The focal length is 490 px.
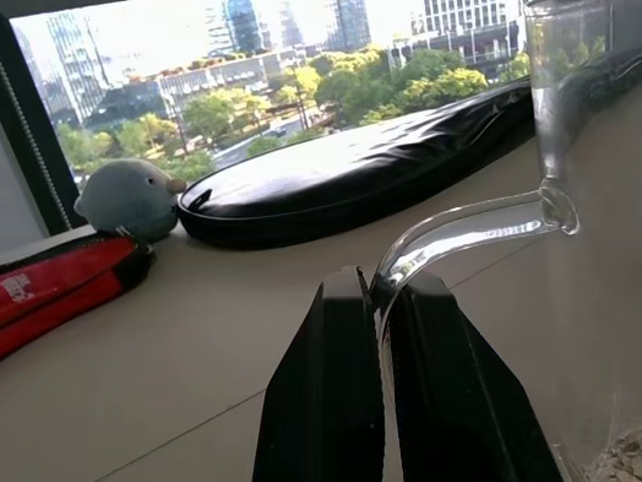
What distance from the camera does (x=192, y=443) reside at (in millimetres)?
167

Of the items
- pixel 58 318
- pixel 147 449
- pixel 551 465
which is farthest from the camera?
pixel 58 318

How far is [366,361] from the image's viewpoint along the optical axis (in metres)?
0.067

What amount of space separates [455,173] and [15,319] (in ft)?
1.006

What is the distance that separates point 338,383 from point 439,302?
0.025 m

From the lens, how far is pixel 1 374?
0.253 m

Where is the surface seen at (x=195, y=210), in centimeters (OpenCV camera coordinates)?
(-9.7, -2.4, 37.7)

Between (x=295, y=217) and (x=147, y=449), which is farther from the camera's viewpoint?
(x=295, y=217)

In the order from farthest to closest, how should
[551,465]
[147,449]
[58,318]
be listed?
[58,318] → [147,449] → [551,465]

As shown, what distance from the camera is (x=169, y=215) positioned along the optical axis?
1.335ft

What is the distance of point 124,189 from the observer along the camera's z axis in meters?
0.389

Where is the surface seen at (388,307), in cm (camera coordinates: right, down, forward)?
(1.2, 1.1, 8.4)

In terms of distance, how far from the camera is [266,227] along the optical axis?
1.098ft

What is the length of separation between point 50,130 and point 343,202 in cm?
67.5

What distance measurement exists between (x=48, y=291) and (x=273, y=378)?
0.283 m

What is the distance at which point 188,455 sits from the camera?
162 millimetres

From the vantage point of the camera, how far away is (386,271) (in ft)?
0.290

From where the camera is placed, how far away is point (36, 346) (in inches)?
10.91

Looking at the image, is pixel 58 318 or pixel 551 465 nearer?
pixel 551 465

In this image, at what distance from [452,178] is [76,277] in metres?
0.272

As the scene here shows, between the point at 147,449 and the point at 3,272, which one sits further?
the point at 3,272

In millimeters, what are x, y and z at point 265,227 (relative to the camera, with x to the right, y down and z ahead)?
(-38, -10, 335)

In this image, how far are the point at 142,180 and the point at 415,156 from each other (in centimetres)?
22.1
